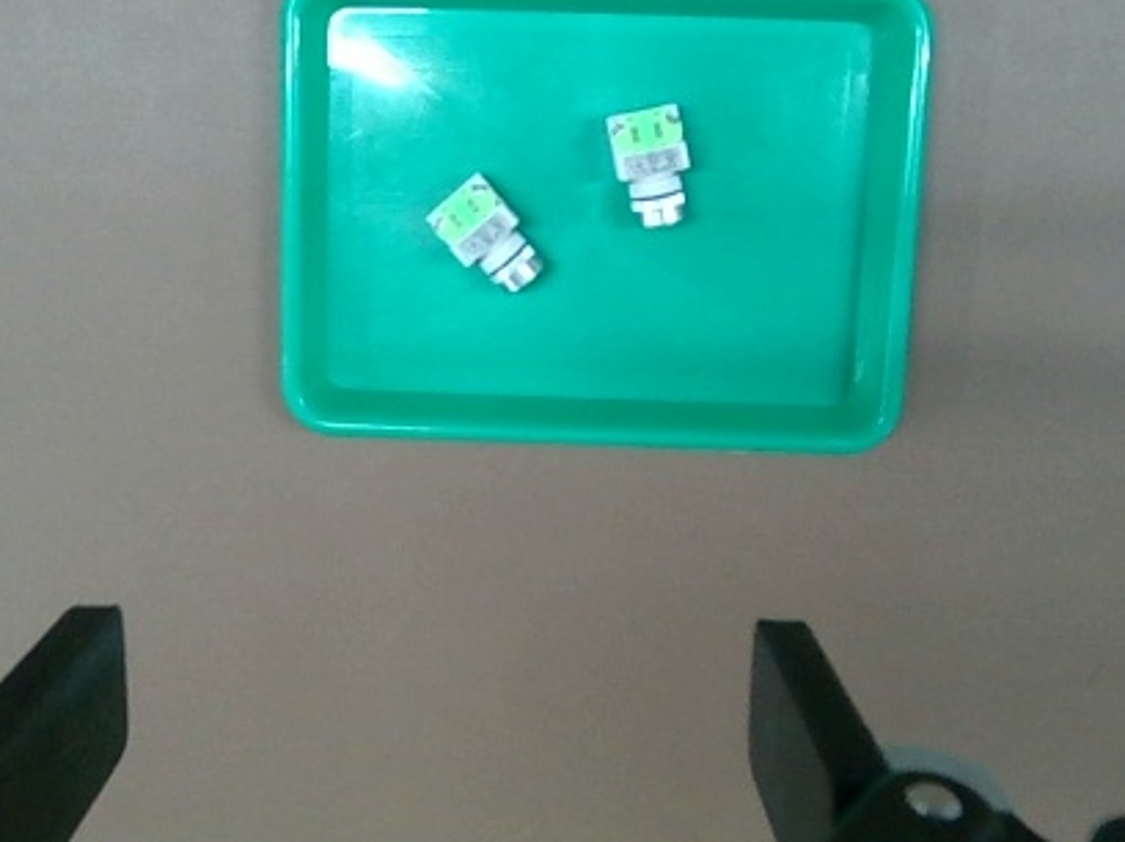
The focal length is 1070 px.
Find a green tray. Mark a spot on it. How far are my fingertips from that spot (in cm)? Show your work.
Where the fingertips would meet: at (439, 682), depth: about 16.4 cm
Green tray: at (738, 328), depth: about 59.8 cm
Forward = object depth - fingertip depth = 59.8 - 16.4 = 43.4 cm
Right of the fingertips: about 14.0 cm
Down from the fingertips: about -3.4 cm
Straight-line distance = sqrt(forward^2 + right^2 + down^2) = sqrt(43.4^2 + 14.0^2 + (-3.4)^2) = 45.7 cm
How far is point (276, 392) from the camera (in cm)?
61.0
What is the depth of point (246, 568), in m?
0.626
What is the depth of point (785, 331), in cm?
59.8
